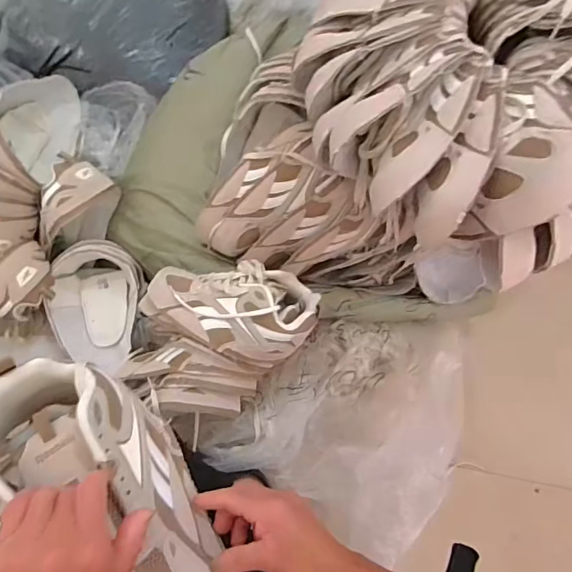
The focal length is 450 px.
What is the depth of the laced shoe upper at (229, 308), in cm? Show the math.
Opposite edges: (150, 281), (314, 328)
Actual size ≈ 23.7 cm
Size in pixels = √((314 - 150)² + (328 - 281)²) = 171 px
Distance = focal length · actual size / size in pixels = 450 · 23.7 / 171 = 62.4 cm
